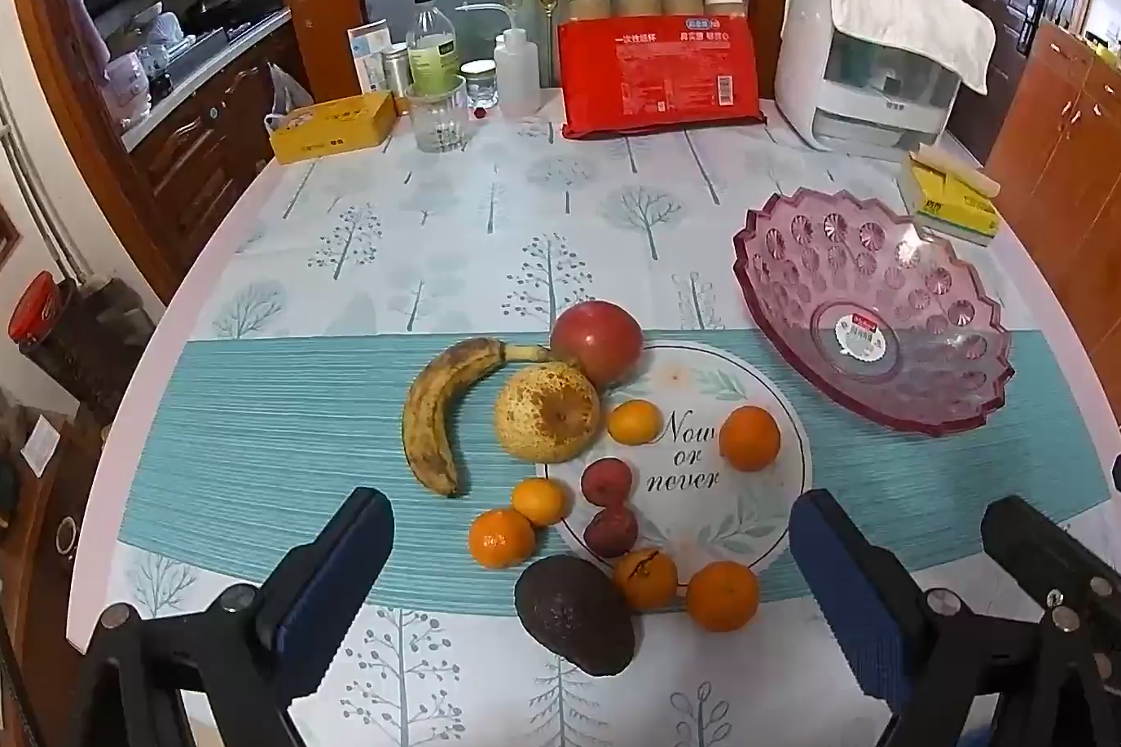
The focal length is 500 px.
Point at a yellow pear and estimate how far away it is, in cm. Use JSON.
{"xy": [548, 412], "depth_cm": 31.6}
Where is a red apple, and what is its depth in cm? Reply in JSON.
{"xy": [597, 341], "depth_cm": 34.8}
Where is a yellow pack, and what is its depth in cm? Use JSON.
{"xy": [956, 195], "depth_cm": 49.2}
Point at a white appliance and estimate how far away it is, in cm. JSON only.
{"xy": [874, 56], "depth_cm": 49.3}
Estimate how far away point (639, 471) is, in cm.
34.8
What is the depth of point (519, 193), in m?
0.55
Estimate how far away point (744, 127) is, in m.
0.65
